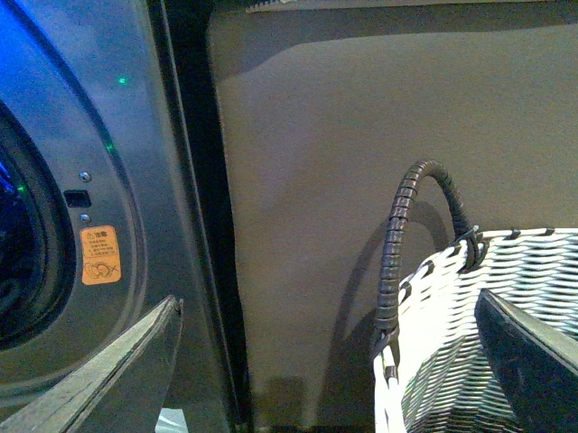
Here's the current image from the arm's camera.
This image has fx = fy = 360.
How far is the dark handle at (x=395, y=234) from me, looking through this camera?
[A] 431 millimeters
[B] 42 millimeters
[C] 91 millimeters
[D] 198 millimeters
[D] 198 millimeters
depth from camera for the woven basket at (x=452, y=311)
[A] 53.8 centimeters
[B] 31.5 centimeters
[B] 31.5 centimeters
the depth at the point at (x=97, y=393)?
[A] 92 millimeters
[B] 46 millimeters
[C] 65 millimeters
[C] 65 millimeters
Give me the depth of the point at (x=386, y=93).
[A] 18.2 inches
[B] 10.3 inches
[B] 10.3 inches
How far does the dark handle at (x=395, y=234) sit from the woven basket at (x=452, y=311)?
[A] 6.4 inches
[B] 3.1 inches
[A] 6.4 inches
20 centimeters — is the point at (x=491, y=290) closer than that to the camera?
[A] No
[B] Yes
[A] No
